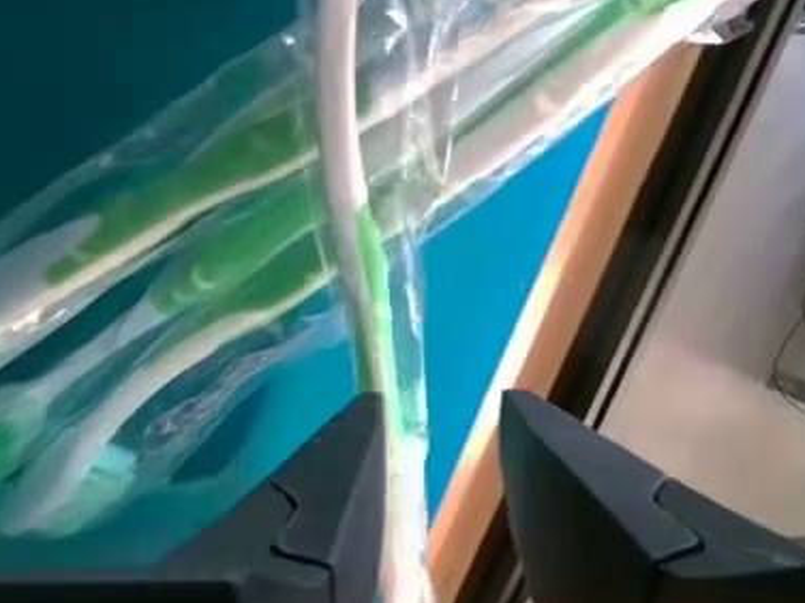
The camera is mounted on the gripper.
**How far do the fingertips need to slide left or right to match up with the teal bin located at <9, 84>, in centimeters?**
Left by 7.3 centimeters

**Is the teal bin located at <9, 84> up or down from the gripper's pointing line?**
Up

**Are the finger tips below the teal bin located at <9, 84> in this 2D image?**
Yes

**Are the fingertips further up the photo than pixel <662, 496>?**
Yes

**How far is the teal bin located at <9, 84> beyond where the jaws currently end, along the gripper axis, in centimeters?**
2.2 centimeters

